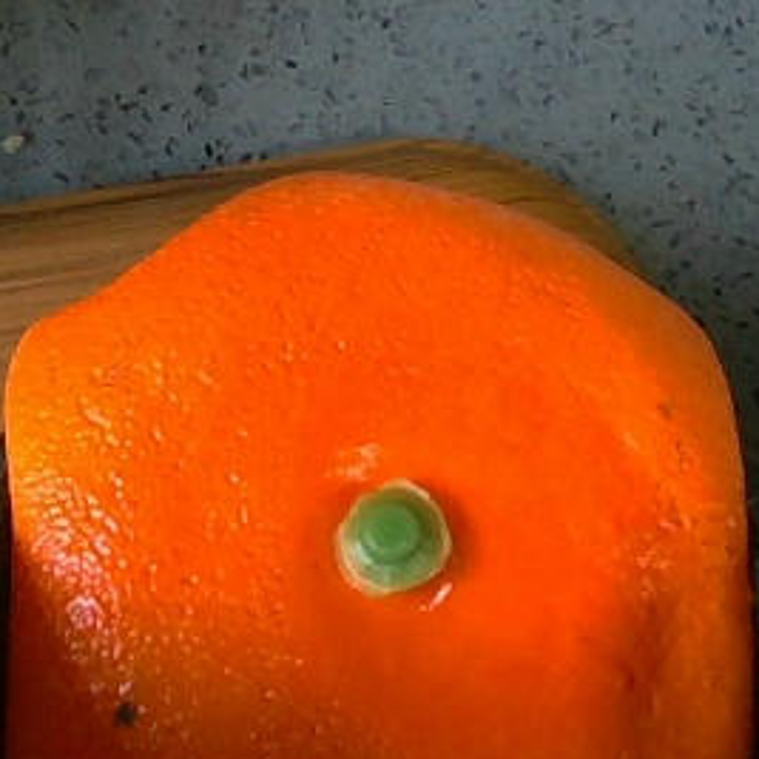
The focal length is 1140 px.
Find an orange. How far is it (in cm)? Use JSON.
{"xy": [237, 714], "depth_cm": 7.4}
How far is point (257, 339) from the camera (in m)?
0.081
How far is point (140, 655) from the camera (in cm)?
7.5
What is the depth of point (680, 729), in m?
0.074
